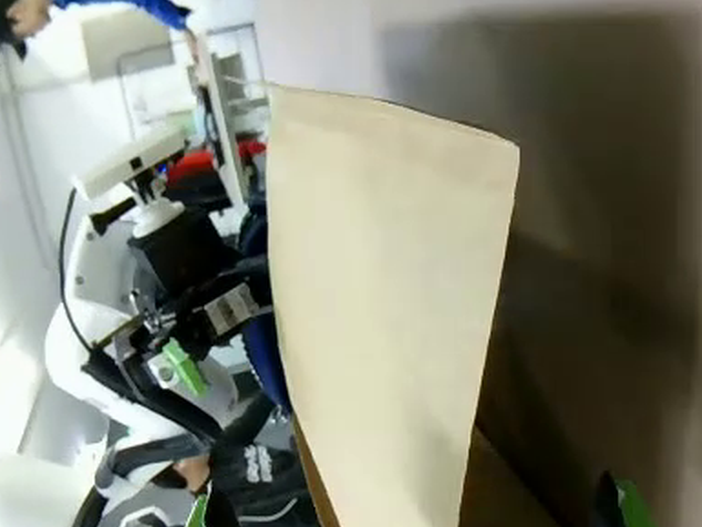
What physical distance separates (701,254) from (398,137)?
3.00 inches

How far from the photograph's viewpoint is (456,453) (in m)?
0.14

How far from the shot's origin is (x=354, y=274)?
19.6 centimetres

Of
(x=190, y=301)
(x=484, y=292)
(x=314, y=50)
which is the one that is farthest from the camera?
(x=314, y=50)

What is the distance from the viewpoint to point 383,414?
181 mm

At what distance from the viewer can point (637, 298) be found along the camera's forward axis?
0.563ft

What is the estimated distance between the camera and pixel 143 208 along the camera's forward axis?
1.467 ft

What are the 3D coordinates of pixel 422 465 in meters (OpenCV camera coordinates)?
(0.017, 0.049, 0.155)

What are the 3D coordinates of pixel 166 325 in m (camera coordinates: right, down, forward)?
(-0.118, 0.038, 0.414)

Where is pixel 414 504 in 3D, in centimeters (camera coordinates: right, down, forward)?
(1.6, 6.1, 16.2)

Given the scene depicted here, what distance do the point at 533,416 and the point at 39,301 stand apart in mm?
5464

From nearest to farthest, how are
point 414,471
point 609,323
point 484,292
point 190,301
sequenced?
point 484,292
point 414,471
point 609,323
point 190,301

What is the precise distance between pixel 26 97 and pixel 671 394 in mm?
6112

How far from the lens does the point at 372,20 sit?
33.8 cm

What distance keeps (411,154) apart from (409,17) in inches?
6.63

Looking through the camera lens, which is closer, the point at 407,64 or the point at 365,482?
the point at 365,482

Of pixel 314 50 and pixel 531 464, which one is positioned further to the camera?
pixel 314 50

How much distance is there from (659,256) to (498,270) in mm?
68

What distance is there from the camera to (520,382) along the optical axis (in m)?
0.27

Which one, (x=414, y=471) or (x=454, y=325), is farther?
(x=414, y=471)

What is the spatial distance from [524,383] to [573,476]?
46 millimetres

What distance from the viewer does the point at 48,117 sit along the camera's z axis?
5.40 metres

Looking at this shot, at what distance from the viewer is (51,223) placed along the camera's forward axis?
5.64 meters
